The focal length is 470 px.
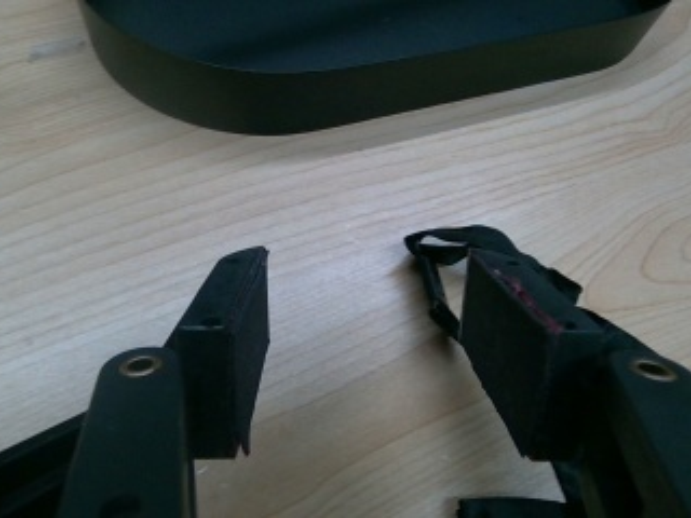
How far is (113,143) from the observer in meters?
0.166

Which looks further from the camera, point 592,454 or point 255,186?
point 255,186

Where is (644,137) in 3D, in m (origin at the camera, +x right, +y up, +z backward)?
(0.134, 0.055, -0.216)

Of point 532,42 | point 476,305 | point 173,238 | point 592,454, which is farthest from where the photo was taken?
point 532,42

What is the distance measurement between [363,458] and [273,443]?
2.5 cm

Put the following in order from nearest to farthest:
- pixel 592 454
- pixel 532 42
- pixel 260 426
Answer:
pixel 592 454 → pixel 260 426 → pixel 532 42

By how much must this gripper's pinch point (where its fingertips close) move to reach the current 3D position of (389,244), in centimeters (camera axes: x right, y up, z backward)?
(1.1, 1.1, -5.1)

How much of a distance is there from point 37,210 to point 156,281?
0.049 metres

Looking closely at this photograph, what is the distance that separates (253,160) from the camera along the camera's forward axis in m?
0.173

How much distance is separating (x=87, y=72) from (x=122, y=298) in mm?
105

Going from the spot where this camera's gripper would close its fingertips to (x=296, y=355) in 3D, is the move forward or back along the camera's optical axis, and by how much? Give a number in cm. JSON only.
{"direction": "forward", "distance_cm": 2.6}

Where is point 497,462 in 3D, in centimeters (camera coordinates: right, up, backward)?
(4.2, -5.7, -13.3)

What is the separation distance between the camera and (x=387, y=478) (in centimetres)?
12.6

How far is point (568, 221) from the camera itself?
7.20 inches

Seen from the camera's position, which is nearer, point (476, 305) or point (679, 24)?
point (476, 305)

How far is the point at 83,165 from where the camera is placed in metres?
0.160

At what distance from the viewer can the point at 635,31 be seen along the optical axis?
0.220m

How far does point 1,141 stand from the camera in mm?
159

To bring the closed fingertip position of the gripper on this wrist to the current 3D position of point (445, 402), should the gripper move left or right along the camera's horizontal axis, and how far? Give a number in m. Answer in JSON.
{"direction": "right", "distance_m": 0.025}

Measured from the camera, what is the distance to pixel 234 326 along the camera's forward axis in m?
0.075

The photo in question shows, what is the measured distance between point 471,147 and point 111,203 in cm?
14.0

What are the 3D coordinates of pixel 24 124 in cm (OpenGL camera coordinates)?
(-11.8, 5.0, -16.5)

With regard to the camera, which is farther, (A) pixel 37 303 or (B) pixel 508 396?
(A) pixel 37 303

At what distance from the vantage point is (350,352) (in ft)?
0.465

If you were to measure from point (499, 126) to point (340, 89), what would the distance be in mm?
76

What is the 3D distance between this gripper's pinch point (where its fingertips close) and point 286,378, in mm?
42

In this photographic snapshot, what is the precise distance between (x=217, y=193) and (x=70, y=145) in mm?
57
